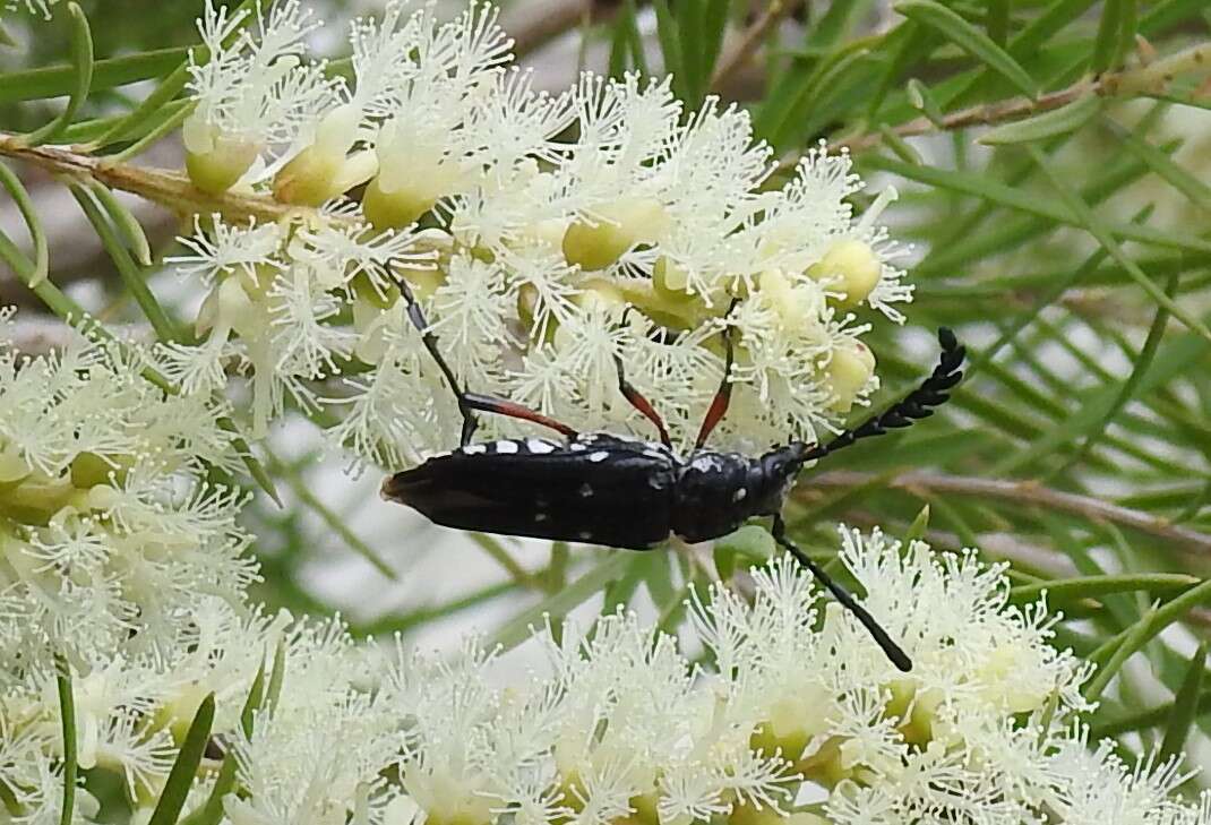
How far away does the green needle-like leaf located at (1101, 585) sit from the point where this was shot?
That's 10.2 centimeters.
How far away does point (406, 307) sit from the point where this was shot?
That's 9.2 centimeters.
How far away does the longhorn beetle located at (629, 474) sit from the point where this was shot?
That's 10.2 centimeters.
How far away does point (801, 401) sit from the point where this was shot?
That's 9.4 centimeters.
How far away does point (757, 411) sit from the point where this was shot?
That's 9.5 centimeters.
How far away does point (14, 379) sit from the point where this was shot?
That's 9.4 centimeters.
